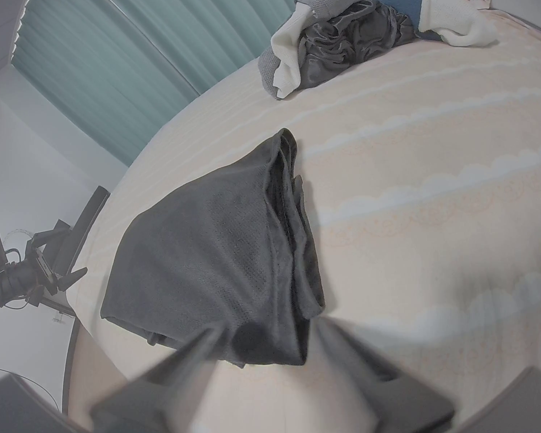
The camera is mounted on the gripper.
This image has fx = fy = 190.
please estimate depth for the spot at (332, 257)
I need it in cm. 10.8
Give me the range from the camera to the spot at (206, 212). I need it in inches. 6.8
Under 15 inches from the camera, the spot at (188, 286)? yes
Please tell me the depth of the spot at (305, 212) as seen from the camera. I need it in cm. 13.5
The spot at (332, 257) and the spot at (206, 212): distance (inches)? 4.7
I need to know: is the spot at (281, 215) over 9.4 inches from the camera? no
